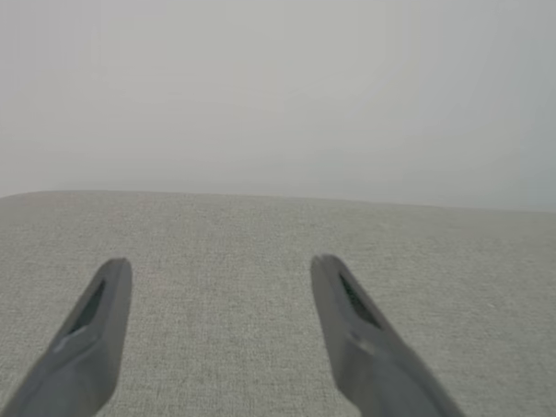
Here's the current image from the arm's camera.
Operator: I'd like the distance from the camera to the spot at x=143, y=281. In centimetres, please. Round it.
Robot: The z-distance from the camera to the spot at x=143, y=281 is 32 centimetres.
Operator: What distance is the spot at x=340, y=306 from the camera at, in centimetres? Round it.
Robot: The camera sees the spot at x=340, y=306 at a depth of 9 centimetres.
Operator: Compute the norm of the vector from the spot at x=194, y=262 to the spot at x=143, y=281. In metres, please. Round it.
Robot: Between the spot at x=194, y=262 and the spot at x=143, y=281, the distance is 0.04 metres.
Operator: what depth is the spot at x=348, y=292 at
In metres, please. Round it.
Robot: The distance between the lens and the spot at x=348, y=292 is 0.09 metres.
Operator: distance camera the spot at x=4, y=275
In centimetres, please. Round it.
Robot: The camera is separated from the spot at x=4, y=275 by 32 centimetres.
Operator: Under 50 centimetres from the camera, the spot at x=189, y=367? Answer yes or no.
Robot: yes
